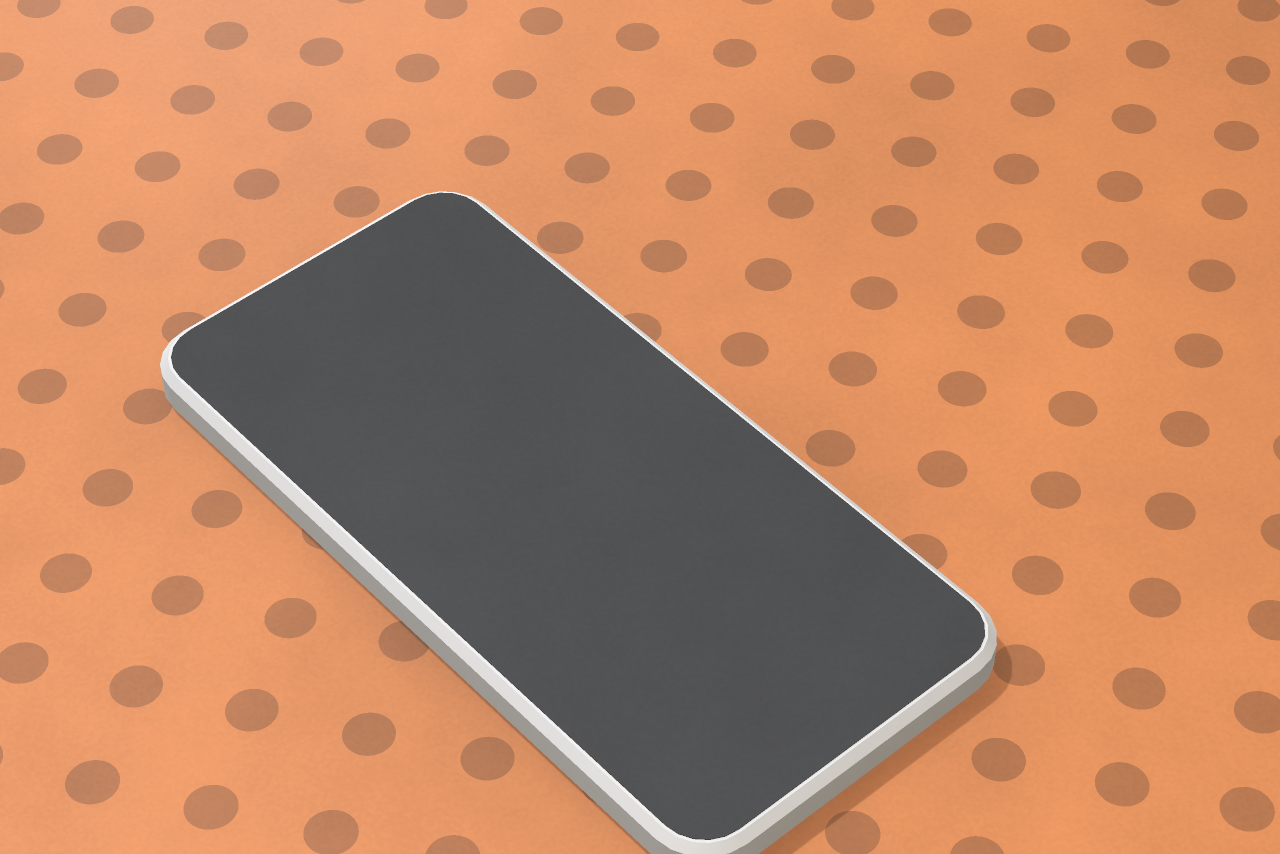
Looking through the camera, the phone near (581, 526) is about 20 inches away.
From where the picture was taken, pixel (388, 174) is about 23 inches away.
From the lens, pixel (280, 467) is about 20 inches away.
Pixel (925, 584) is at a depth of 20 inches.
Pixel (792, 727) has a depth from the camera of 19 inches.
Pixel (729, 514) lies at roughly 20 inches from the camera.
